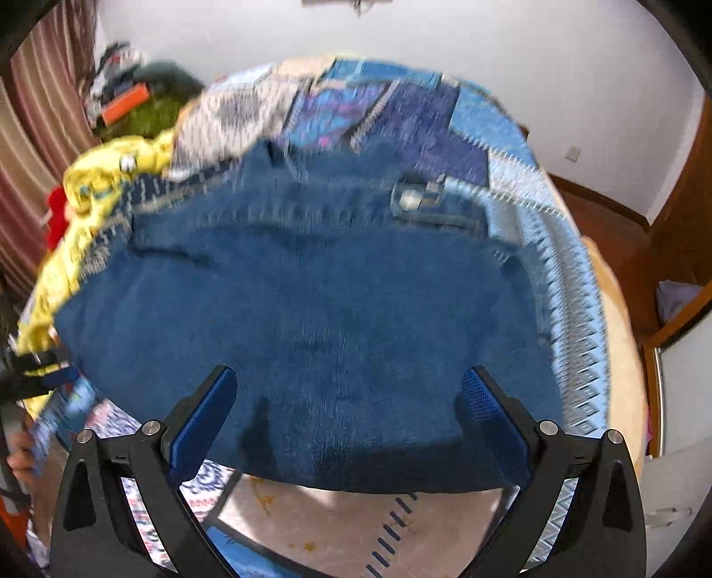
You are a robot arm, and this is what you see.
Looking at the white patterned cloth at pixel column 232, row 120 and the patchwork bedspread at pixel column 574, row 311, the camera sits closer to the patchwork bedspread.
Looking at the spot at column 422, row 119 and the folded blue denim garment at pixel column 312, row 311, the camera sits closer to the folded blue denim garment at pixel column 312, row 311.
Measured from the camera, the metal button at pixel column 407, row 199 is 213 mm away.
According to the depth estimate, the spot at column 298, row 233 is 216 mm from the camera.
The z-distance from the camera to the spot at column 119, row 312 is 194 mm.
